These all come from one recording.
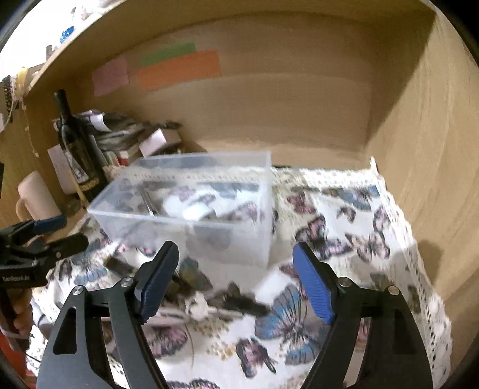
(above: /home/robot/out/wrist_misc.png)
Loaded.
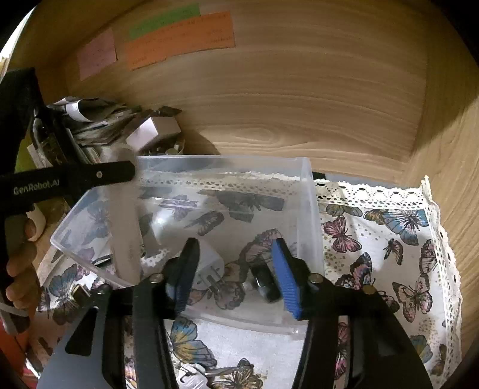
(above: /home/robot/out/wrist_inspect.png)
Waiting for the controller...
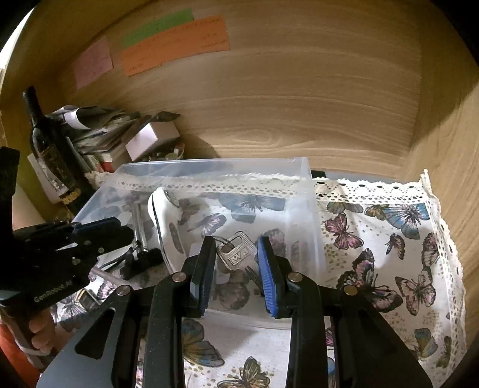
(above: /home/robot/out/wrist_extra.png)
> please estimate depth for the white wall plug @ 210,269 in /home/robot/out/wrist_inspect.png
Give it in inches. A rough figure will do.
Approximately 6 inches
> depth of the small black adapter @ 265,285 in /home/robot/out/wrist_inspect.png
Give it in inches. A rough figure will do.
Approximately 6 inches
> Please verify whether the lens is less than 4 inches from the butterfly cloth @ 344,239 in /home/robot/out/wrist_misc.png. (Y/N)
N
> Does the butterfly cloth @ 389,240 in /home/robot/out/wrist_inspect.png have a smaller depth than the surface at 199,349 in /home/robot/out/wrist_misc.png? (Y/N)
N
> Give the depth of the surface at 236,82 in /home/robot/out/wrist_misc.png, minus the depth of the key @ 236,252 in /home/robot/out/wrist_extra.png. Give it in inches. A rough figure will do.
8 inches
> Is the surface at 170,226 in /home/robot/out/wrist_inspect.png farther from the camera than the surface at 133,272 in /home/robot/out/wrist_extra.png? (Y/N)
Y
